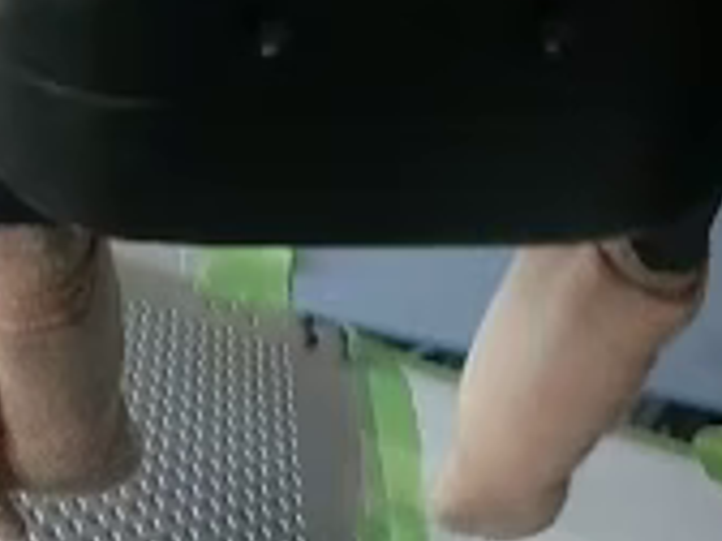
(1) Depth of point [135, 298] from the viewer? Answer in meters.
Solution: roughly 0.866 m
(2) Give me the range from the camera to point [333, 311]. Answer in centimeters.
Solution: roughly 94.7 cm
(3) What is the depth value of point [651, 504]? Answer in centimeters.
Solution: roughly 90.8 cm
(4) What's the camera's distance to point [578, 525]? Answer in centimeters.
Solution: roughly 83.6 cm
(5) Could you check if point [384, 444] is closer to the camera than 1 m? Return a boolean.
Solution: true
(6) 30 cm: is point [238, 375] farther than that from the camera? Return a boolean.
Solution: true
